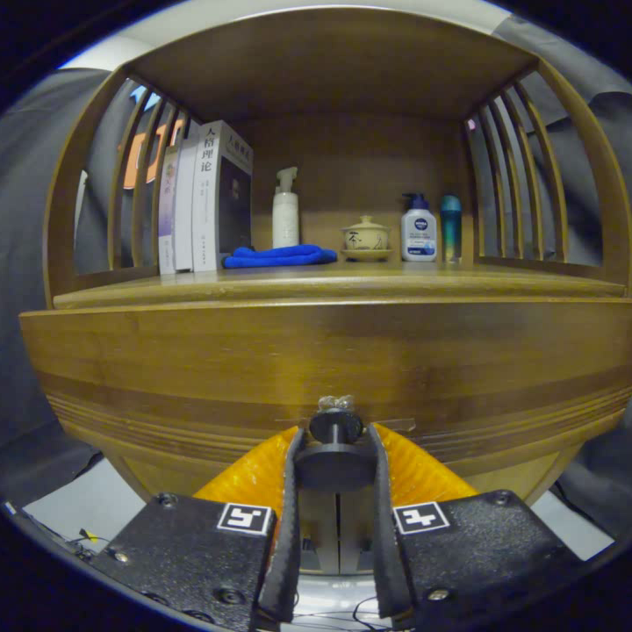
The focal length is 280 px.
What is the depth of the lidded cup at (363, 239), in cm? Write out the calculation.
True size ≈ 7.2 cm
Edge pixels: (343, 239), (389, 239)
Apparent size = 389 - 343 = 46 px
Depth = focal length × true size / apparent size = 280 × 7.2 / 46 = 43.8 cm
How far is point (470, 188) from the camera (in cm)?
45.1
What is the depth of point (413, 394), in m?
0.137
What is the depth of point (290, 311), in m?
0.128
